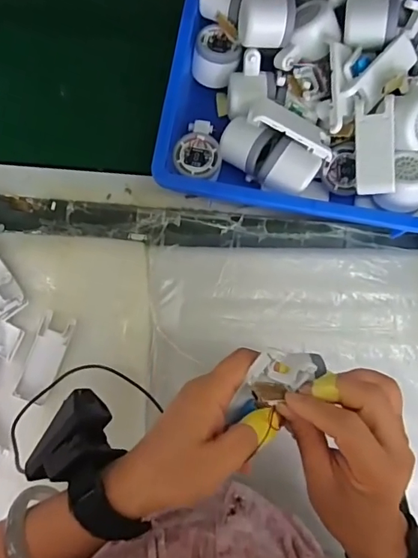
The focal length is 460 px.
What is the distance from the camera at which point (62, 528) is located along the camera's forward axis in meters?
0.32

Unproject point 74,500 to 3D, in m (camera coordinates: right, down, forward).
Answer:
(-0.088, 0.144, 0.303)

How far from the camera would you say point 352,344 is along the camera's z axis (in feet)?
1.83

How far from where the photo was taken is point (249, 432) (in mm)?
302

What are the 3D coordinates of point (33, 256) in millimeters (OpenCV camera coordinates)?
(-212, -28, 541)

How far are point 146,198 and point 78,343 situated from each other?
0.20 m

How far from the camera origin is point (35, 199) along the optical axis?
1.854 feet

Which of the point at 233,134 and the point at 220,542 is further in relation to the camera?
the point at 233,134

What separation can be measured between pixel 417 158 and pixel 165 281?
31.4 centimetres

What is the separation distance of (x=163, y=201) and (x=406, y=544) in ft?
1.36

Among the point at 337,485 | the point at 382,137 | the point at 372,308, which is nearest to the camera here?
the point at 337,485

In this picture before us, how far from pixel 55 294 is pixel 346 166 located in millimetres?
370

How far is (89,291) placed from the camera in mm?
536

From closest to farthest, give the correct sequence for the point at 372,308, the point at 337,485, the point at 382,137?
the point at 337,485, the point at 382,137, the point at 372,308

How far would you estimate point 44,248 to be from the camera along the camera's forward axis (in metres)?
0.54

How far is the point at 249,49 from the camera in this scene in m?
0.53

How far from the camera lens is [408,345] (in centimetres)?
56.3

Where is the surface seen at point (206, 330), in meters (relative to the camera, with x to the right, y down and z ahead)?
(-0.003, 0.061, 0.559)

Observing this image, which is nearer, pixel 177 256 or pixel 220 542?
pixel 220 542

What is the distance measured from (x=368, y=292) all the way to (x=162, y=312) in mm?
247

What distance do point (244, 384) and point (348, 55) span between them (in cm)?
39.3

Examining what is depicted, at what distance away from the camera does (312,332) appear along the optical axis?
55.9 cm

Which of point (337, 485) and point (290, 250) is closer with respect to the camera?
point (337, 485)
